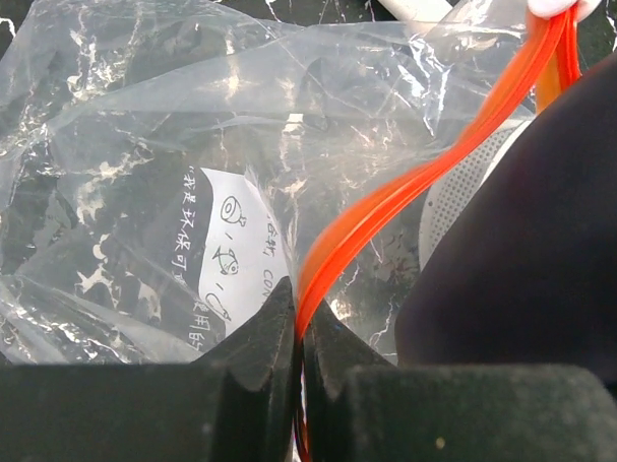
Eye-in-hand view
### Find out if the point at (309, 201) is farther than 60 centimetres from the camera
No

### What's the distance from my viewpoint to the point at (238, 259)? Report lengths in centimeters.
Around 27.9 centimetres

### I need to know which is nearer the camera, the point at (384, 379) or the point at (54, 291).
The point at (384, 379)

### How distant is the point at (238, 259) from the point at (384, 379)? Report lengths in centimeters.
Around 25.1 centimetres

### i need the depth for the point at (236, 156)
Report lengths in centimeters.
Around 28.0 centimetres

